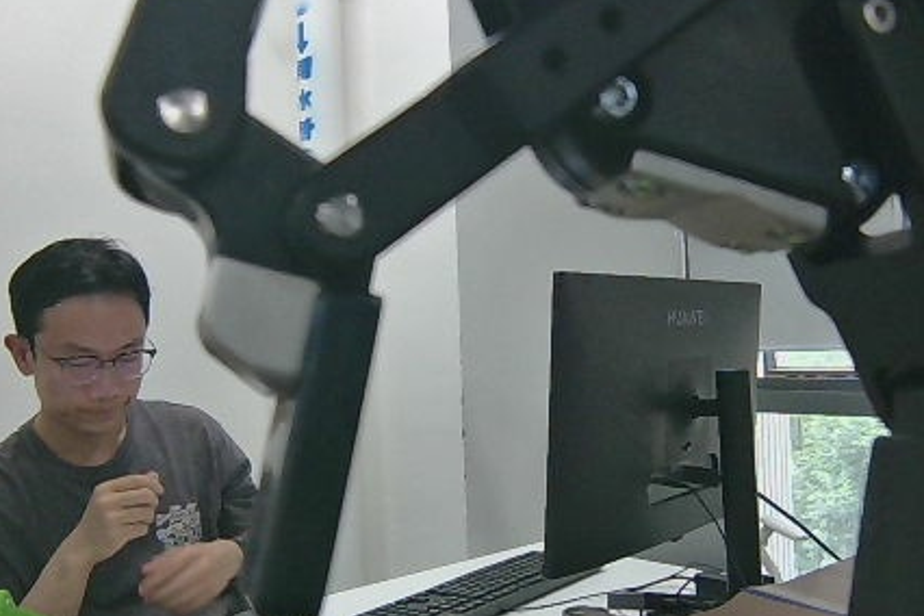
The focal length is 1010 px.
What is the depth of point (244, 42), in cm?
10.5
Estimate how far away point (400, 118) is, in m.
0.11
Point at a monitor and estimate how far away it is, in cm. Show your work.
Position in the image: (653, 354)
Opposite edges: (652, 556), (660, 278)
Size in the image = sqrt((660 - 652)**2 + (556 - 278)**2) = 278 px
True size ~ 32.4 cm
Depth = focal length * true size / size in the image = 1010 * 32.4 / 278 = 117.7 cm
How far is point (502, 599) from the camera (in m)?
1.40
